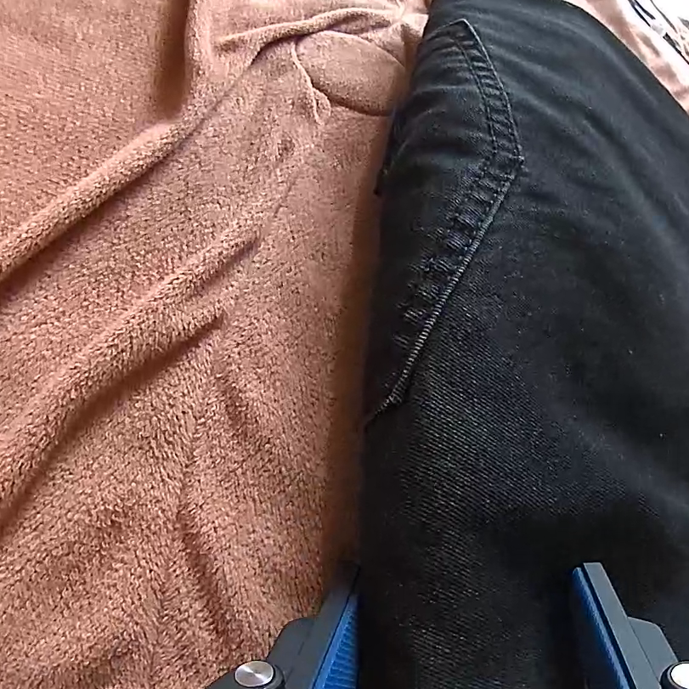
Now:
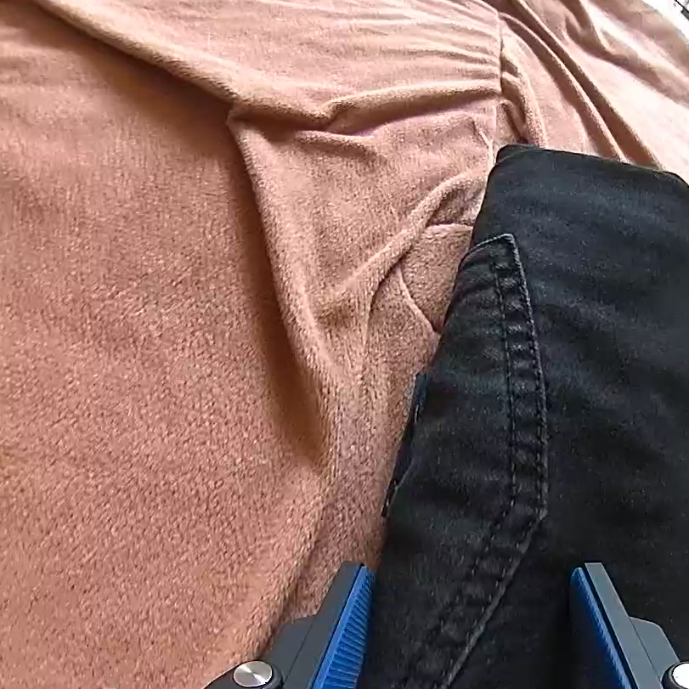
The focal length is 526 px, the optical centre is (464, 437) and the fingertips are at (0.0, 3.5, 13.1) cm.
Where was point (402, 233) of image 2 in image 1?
[303, 22]
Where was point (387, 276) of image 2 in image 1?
[281, 40]
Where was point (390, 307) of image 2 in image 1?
[276, 57]
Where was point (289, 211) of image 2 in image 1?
out of view
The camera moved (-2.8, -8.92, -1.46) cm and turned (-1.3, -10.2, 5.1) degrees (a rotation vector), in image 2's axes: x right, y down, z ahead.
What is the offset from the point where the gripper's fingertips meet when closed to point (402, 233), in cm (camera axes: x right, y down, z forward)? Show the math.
In image 1: (303, 22)
Lens distortion: too large to triangulate
Estimated depth ≈ 16.9 cm
Right of the camera ≈ -2.1 cm
Down from the camera ≈ -7.0 cm
From the fingertips = (right, down, depth) - fingertips = (-2.1, -7.0, 16.9) - (0.0, 3.5, 13.1) = (-2.1, -10.5, 3.8) cm
Would the fingertips close on that exact spot? no
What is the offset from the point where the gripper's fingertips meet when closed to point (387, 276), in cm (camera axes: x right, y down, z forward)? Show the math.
In image 1: (281, 40)
Lens distortion: too large to triangulate
Estimated depth ≈ 16.5 cm
Right of the camera ≈ -2.5 cm
Down from the camera ≈ -5.3 cm
From the fingertips = (right, down, depth) - fingertips = (-2.5, -5.3, 16.5) - (0.0, 3.5, 13.1) = (-2.5, -8.8, 3.4) cm
Would the fingertips close on that exact spot? no
